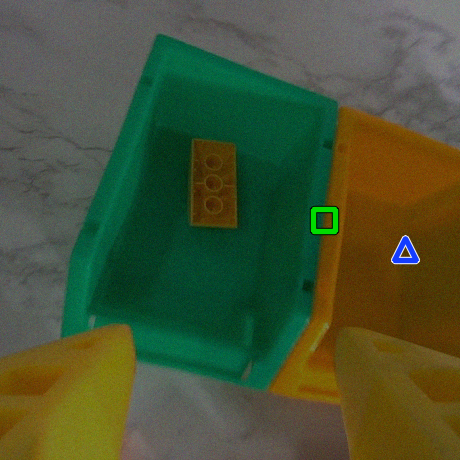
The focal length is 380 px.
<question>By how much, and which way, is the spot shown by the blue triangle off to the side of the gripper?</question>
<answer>140mm right</answer>
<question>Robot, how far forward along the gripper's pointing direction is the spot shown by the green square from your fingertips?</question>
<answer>118mm</answer>
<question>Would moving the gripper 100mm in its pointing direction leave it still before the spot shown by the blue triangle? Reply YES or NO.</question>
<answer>YES</answer>
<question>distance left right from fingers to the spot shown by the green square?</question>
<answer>49mm right</answer>
